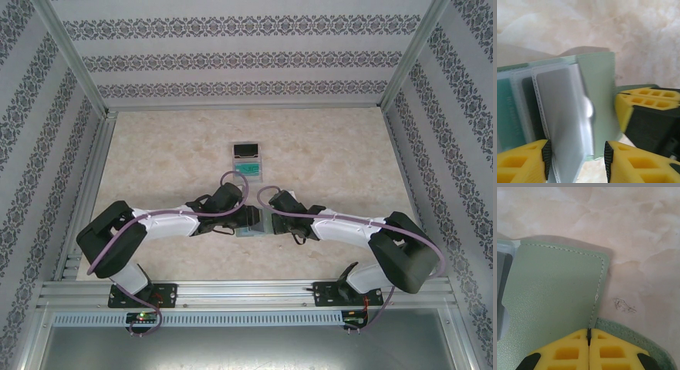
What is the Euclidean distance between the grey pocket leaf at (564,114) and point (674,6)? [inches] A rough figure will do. 12 inches
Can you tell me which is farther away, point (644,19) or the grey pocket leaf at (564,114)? Point (644,19)
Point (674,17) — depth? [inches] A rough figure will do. 12 inches
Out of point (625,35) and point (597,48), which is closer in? Point (597,48)
